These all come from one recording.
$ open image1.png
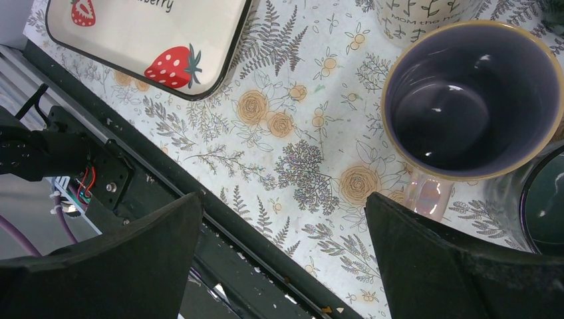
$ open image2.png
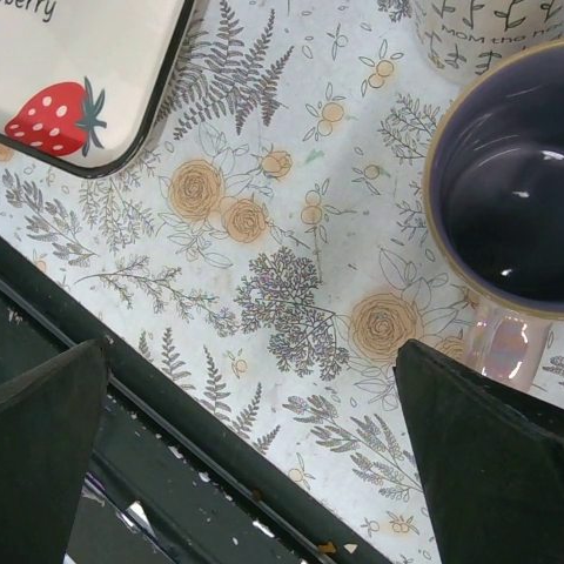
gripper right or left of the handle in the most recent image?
Left.
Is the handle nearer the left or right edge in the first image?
Right.
